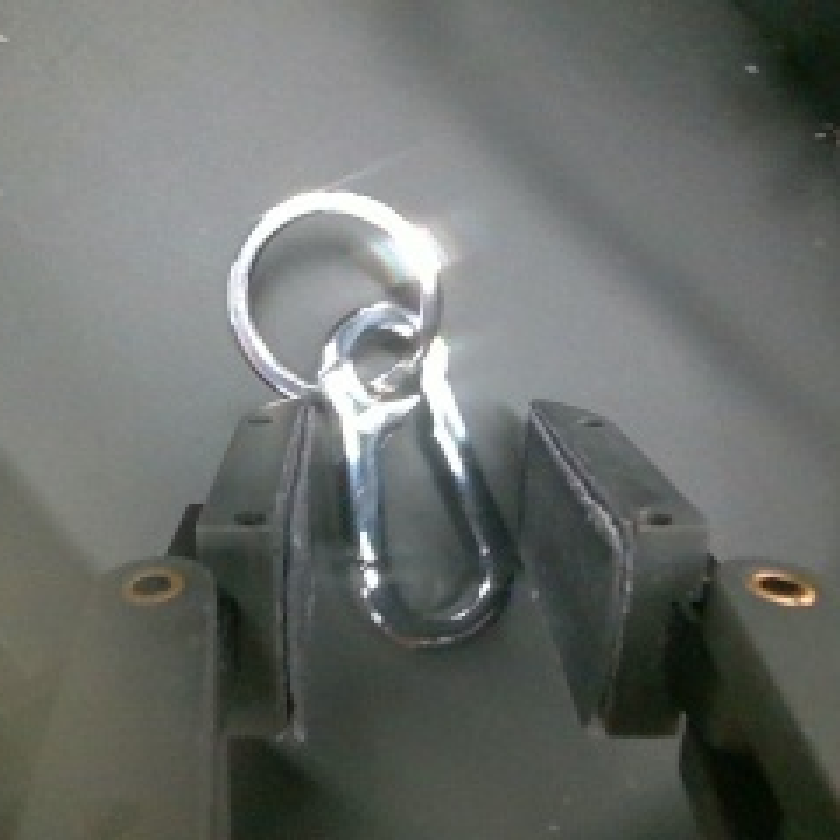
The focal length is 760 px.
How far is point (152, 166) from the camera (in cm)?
11.6
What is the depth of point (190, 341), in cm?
11.5
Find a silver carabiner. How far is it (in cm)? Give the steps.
Location: (372, 414)
Edge pixels: (352, 316), (457, 643)
Span in the image = √((457 - 352)² + (643 - 316)²) = 343 px
Physical span ≈ 5.1 cm
Distance from the camera = focal length · physical span / span in the image = 760 · 5.1 / 343 = 11.3 cm
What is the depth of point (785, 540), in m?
0.114
